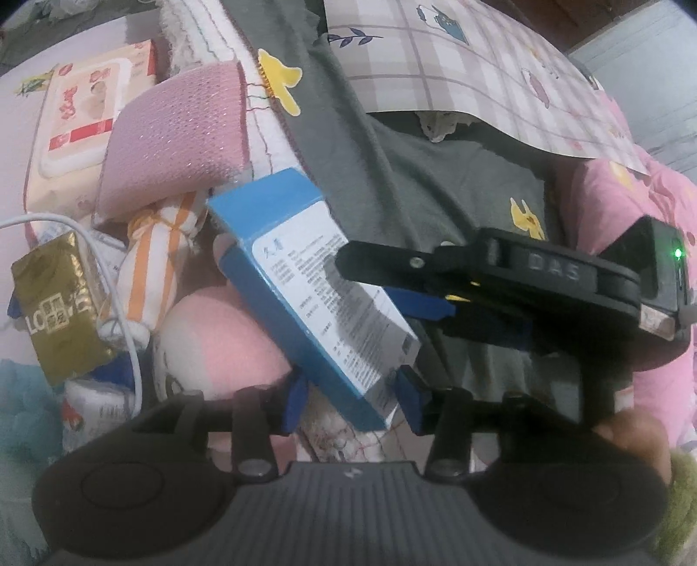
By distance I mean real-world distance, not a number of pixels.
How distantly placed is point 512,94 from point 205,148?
36.7cm

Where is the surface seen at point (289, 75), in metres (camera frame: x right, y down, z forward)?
(-0.046, -0.166, 0.194)

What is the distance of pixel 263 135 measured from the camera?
17.5 centimetres

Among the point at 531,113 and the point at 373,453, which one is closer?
the point at 373,453

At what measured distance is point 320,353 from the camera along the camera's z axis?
0.399 feet

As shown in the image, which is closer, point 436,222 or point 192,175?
point 192,175

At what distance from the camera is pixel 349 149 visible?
0.721 ft

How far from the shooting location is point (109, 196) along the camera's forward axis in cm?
13.8

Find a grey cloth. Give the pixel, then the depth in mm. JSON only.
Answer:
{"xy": [436, 183], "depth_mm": 264}

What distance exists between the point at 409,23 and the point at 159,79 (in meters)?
0.245

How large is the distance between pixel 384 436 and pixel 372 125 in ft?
0.760

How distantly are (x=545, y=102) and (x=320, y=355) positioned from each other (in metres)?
0.503

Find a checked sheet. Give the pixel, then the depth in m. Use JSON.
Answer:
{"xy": [479, 65], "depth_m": 0.275}

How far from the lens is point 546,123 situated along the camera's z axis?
1.134 feet

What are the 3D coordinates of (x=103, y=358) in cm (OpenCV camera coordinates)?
(-12.4, 2.9, 12.5)

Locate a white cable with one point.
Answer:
[129,340]

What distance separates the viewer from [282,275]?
11.9 cm

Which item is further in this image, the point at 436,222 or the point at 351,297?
the point at 436,222

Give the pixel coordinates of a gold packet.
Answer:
[57, 314]

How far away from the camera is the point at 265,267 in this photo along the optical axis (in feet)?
0.374

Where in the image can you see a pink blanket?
(654, 196)

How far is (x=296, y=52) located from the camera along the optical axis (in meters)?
0.198
